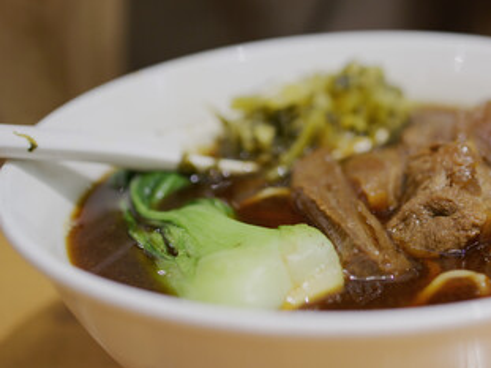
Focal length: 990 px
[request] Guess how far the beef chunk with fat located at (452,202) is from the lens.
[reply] 31.7 cm.
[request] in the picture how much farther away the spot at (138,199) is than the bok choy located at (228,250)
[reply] 5.6 cm.
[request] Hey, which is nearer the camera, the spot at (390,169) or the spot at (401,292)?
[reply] The spot at (401,292).
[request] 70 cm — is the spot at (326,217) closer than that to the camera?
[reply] Yep.
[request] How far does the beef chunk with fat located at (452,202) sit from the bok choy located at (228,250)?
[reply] 7.4 cm.
